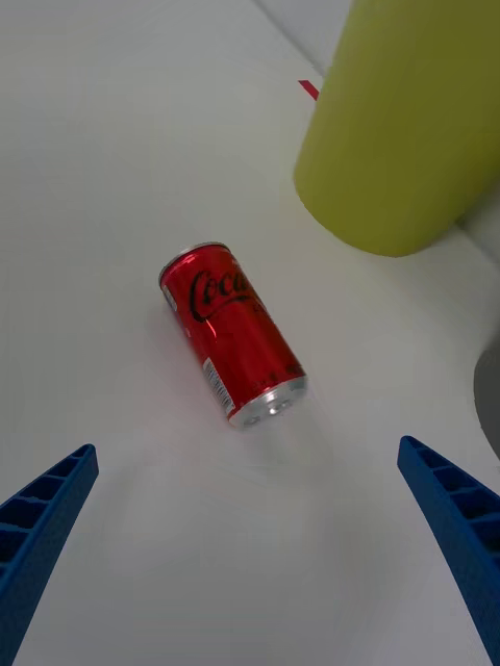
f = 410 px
Operator: How far do you reckon the light green bin at (x=409, y=114) is from the small red can at (x=231, y=333)?
[A] 11 cm
[B] 4 cm
[C] 6 cm
[D] 19 cm
Robot: [D]
Operator: What's the overall length of the small red can?
[A] 11 cm
[B] 5 cm
Robot: [A]
Operator: The small red can width?
[A] 2 cm
[B] 5 cm
Robot: [B]
Operator: I'd like the distance from the camera to the small red can.
[A] 23 cm
[B] 15 cm
Robot: [A]
